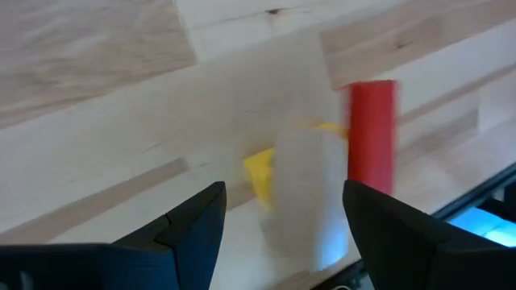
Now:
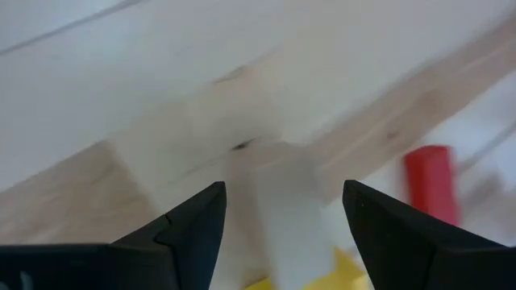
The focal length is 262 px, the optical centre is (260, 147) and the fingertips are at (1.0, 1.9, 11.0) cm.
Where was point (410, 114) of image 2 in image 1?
[419, 31]
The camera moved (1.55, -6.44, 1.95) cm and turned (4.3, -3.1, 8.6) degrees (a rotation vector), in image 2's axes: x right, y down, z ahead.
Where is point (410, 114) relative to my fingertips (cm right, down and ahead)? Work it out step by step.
Same point in image 1: (419, 31)
Lens distortion: small
Corrected for the turn = (419, 31) rotated by (-4.3, 3.1, -8.6) degrees = (415, 27)
Shift in y = 27 - 114 = -87 px
Pixels from centre = 27 - 147 = -120 px
Depth = (focal length × move down - pixels from centre × move ahead) / shift = (262 × (-6.44) - (-120) × 1.95) / (-87) = (-1687.28 - (-234)) / (-87) = -1453.28 / (-87) = 16.7 cm
Right of the camera = (x - centre x) × depth / focal length = (410 - 260) × 16.7 / 262 = 9.6 cm
Down from the camera = (y - centre y) × depth / focal length = (114 - 147) × 16.7 / 262 = -2.1 cm
Offset = (right, down, depth) - fingertips = (9.6, -2.1, 16.7) - (1.0, 1.9, 11.0) = (8.6, -4.0, 5.7) cm
Would closing now pinch that exact spot? no
